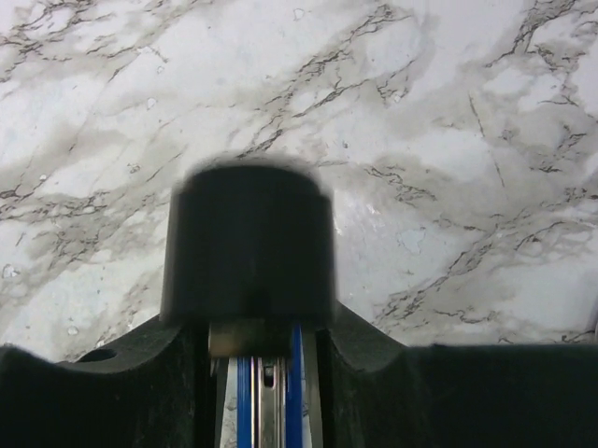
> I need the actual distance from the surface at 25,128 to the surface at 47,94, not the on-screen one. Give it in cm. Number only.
2.5
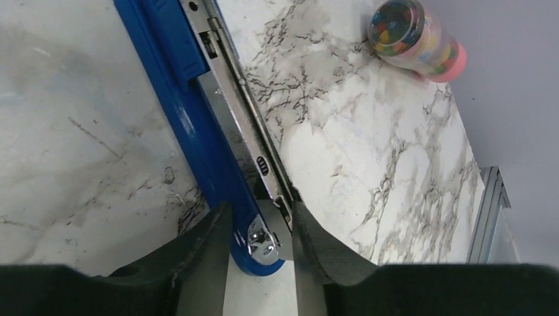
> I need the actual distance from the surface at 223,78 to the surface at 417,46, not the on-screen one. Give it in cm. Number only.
17.7
